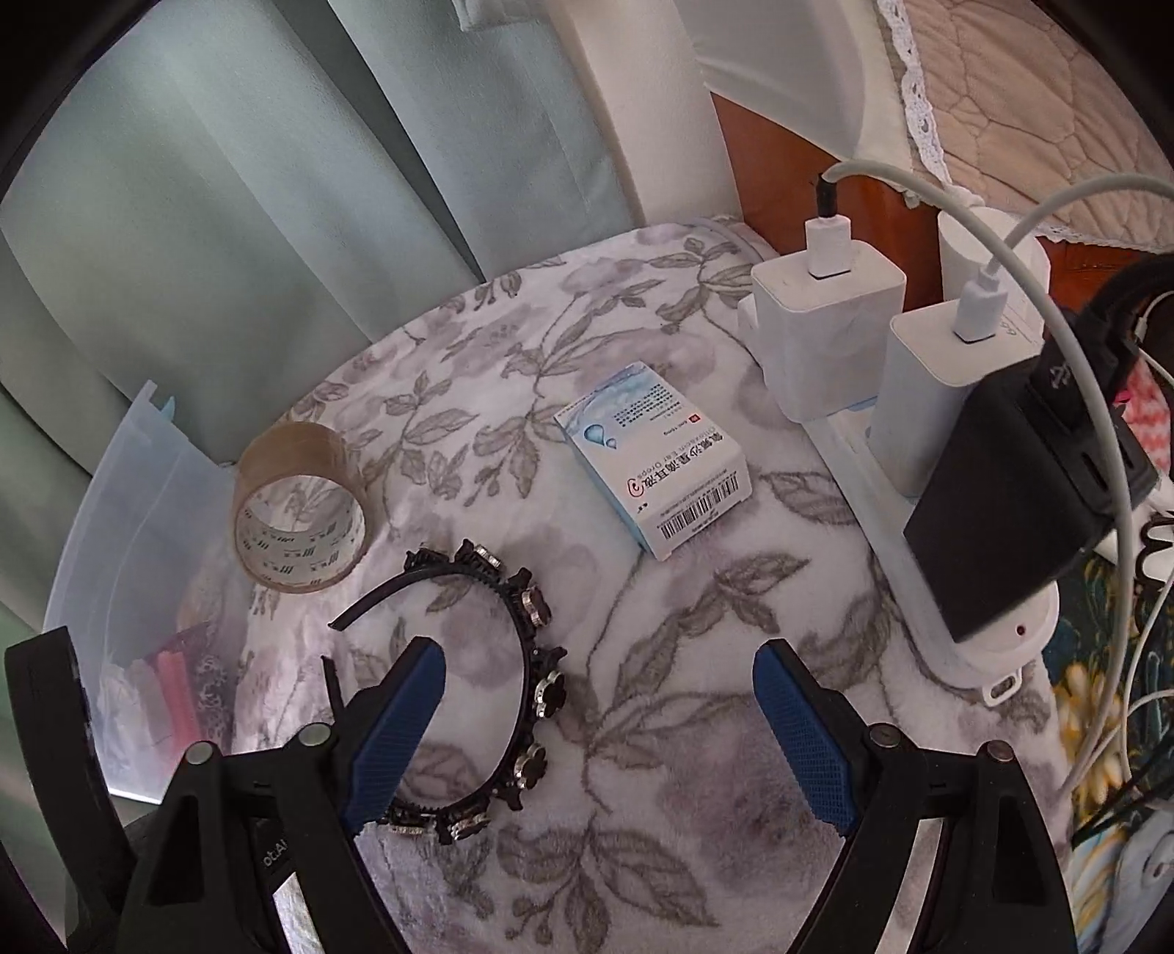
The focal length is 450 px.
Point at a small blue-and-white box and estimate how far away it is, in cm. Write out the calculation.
Location: (654, 456)
Endpoints: (602, 492), (706, 416)
Size in pixels = sqrt((706 - 602)^2 + (492 - 416)^2) = 129 px
Real size: about 4.8 cm
Distance = focal length * real size / size in pixels = 450 * 4.8 / 129 = 16.7 cm
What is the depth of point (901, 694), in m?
0.111
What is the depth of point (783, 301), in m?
0.105
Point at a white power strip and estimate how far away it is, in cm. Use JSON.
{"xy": [881, 485], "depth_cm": 12.3}
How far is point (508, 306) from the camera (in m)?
0.313
